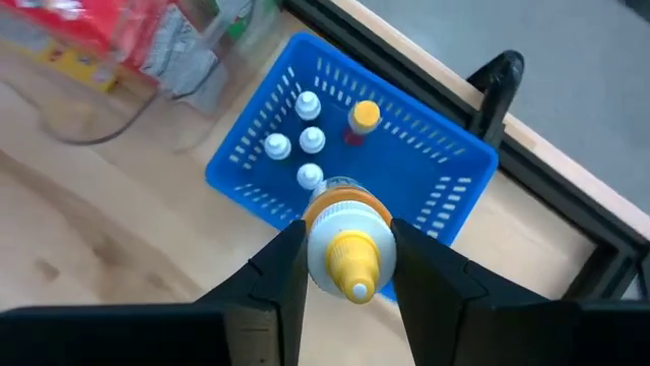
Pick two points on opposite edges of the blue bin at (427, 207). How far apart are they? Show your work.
Actual span ~ 15.5 cm
Edges: (249, 102), (457, 234)
Apparent span = sqrt((457 - 249)**2 + (234 - 102)**2) = 246 px
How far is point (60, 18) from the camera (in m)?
0.142
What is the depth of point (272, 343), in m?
0.060
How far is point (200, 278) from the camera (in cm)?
25.8
